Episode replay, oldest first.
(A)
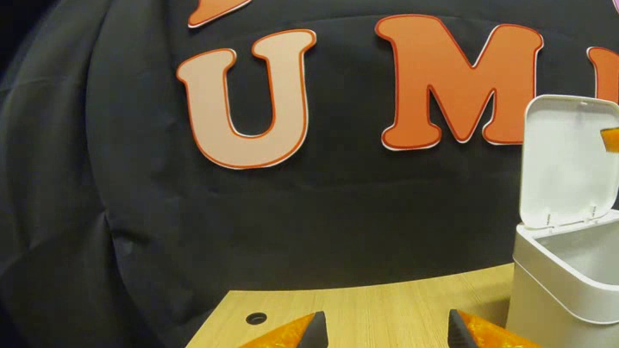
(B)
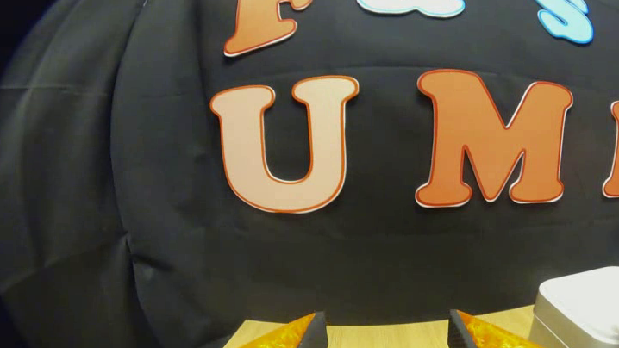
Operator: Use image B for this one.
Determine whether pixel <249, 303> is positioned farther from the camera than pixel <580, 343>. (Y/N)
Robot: Y.
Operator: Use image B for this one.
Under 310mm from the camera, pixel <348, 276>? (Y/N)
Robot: N.
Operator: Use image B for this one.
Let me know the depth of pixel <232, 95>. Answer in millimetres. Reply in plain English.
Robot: Maybe 622mm.
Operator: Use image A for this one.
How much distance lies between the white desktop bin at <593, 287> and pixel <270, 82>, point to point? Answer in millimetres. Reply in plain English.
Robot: Somewhere around 632mm.
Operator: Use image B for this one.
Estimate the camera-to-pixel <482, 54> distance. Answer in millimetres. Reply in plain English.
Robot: That's 484mm.
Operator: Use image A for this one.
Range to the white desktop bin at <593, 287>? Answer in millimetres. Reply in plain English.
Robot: I'd estimate 117mm.
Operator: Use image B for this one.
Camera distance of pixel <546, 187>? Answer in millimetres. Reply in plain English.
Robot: Around 465mm.
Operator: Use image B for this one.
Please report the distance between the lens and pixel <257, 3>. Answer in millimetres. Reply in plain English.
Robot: Maybe 615mm.
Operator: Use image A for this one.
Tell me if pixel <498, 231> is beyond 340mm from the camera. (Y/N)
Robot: Y.
